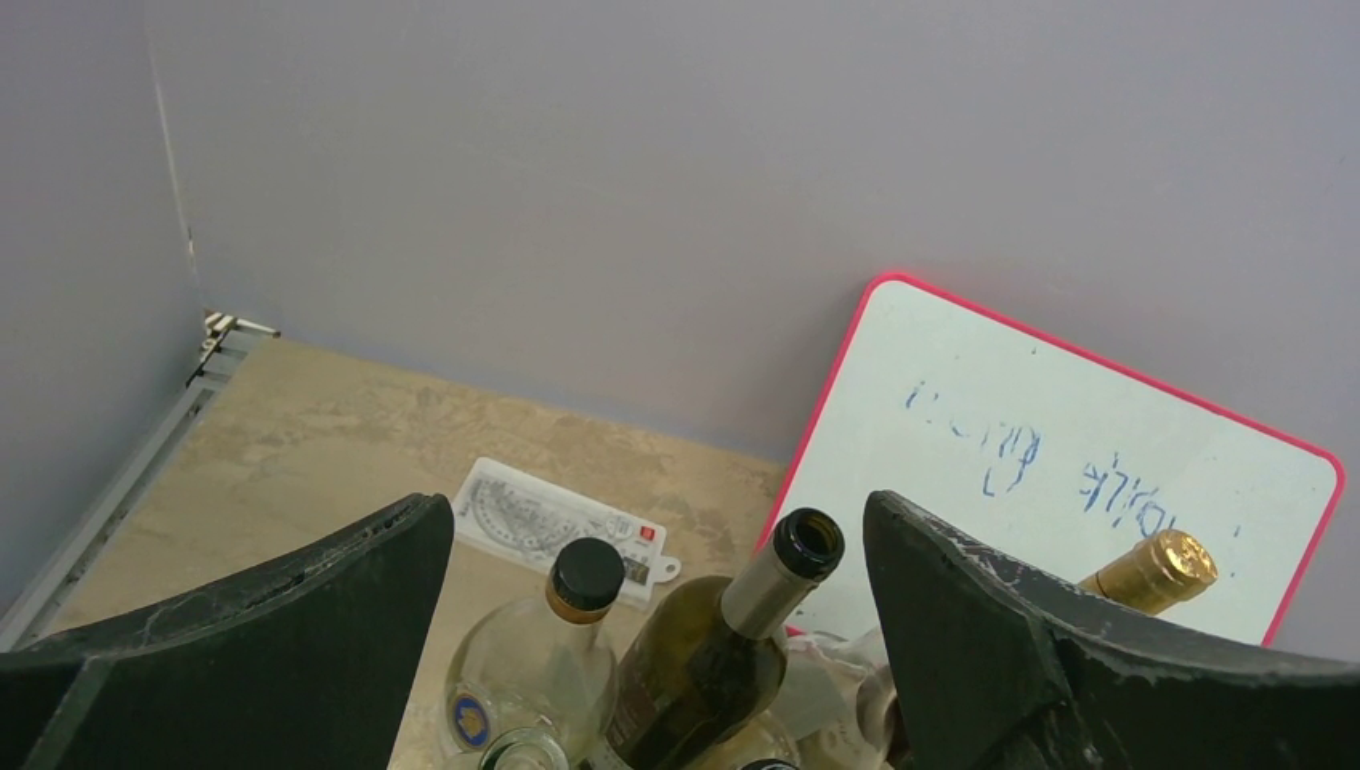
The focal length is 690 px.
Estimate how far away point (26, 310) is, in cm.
40.5
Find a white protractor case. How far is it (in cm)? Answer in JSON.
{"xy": [522, 517], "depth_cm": 56.5}
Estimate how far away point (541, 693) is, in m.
0.314
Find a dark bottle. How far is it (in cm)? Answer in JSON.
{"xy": [701, 669], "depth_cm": 32.2}
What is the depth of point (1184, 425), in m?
0.543
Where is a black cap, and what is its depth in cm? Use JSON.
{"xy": [587, 568], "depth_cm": 27.2}
